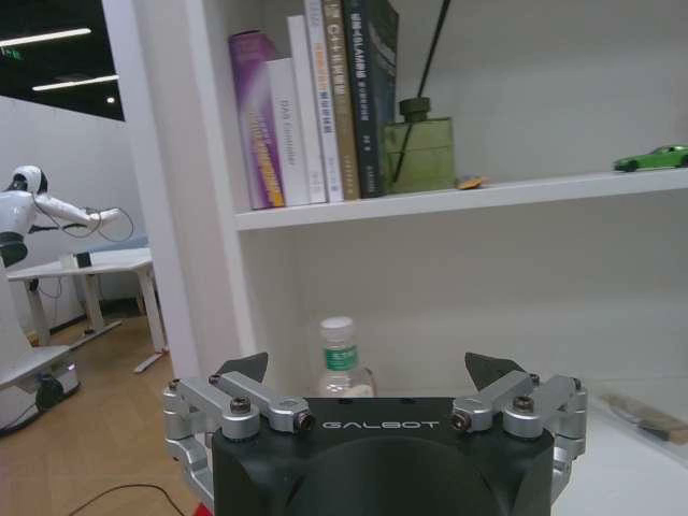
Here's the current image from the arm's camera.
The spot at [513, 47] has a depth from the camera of 62 centimeters.
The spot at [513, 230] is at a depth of 67 centimeters.
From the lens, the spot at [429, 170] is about 55 centimeters away.
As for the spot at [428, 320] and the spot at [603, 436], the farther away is the spot at [428, 320].
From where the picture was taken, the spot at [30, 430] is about 227 centimeters away.
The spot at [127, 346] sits 343 centimeters from the camera.
